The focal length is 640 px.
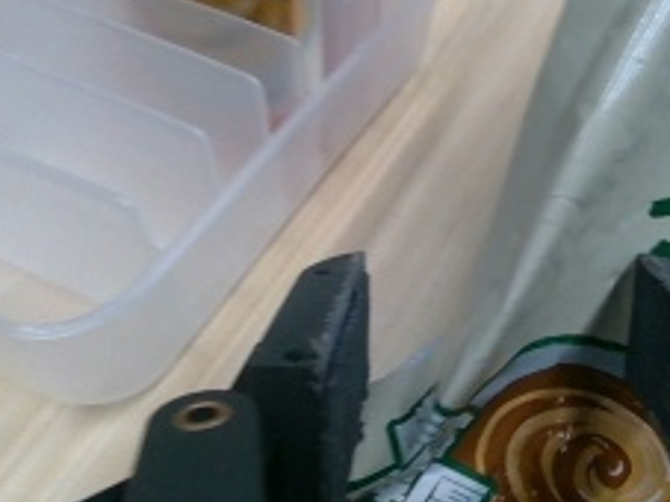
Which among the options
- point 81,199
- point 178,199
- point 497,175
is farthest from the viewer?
point 497,175

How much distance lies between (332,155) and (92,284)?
0.307 ft

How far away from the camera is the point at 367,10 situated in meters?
0.24

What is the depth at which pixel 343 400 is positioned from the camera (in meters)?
0.08

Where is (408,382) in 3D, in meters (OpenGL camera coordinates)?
(0.011, -0.020, -0.097)

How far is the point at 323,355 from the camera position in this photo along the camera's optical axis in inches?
2.96

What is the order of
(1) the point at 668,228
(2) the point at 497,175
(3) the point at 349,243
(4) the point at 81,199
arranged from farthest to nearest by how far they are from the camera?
(2) the point at 497,175, (3) the point at 349,243, (4) the point at 81,199, (1) the point at 668,228

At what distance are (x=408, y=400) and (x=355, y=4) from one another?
0.590 feet

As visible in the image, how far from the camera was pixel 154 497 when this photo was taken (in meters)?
0.06

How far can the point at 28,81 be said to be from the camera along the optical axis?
0.653ft

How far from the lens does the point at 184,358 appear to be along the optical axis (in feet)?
0.67

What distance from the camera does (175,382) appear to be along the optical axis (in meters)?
0.20

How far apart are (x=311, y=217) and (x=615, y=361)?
0.516 feet

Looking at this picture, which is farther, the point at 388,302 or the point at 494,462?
the point at 388,302

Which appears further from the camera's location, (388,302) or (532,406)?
(388,302)

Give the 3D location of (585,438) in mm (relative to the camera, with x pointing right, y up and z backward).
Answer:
(39, -29, -93)

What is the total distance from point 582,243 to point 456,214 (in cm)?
15.1

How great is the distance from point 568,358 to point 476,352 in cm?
1.5

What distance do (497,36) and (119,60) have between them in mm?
188

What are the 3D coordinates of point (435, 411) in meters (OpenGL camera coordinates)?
(0.015, -0.024, -0.095)

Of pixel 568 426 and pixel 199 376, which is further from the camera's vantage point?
pixel 199 376

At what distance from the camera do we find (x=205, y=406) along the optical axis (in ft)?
0.23

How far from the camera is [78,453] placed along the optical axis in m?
0.19
